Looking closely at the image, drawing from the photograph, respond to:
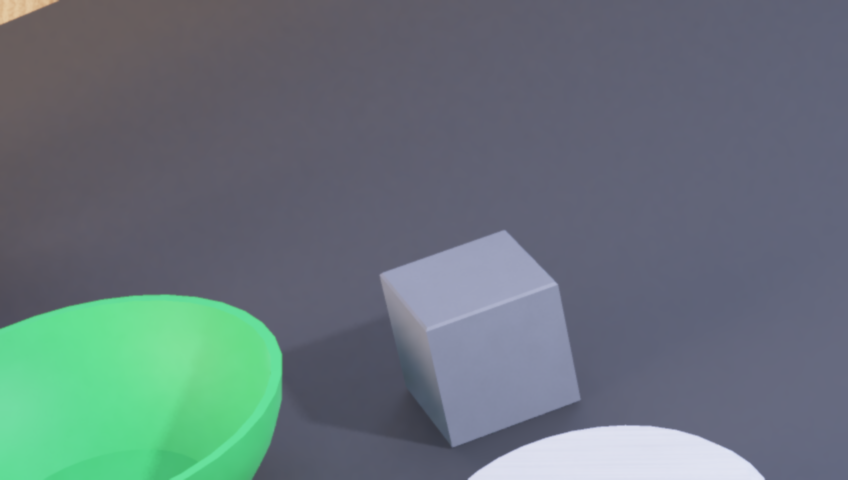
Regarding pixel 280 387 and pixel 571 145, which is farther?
pixel 571 145

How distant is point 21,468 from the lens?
0.693m

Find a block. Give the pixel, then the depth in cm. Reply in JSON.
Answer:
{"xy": [481, 337], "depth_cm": 66.1}

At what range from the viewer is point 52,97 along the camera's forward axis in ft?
3.131

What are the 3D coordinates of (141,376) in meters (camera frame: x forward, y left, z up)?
(0.704, 0.082, -0.040)

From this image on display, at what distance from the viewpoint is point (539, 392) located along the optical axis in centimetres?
67.5

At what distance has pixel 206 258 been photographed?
0.805 metres

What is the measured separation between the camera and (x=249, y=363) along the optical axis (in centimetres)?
67.9

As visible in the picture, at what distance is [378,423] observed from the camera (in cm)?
69.2

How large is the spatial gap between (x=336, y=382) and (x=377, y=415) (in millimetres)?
26

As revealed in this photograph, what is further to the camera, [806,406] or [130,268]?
[130,268]

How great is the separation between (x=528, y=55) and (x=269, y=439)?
0.293m

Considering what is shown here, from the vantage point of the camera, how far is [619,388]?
2.242 feet

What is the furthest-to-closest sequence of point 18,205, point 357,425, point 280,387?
point 18,205 → point 357,425 → point 280,387

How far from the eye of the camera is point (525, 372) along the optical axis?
67.1 cm

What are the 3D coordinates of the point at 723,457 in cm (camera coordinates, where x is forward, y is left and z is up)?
(58.0, -7.2, -5.2)

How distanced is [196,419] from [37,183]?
0.219 metres

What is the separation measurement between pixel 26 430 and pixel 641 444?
199 mm
